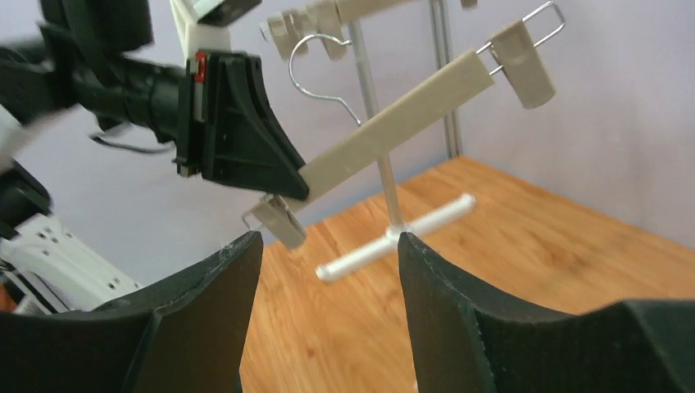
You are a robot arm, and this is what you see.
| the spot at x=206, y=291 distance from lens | 9.0 centimeters |
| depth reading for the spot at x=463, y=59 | 23.2 centimeters |
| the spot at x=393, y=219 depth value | 70.0 centimeters |
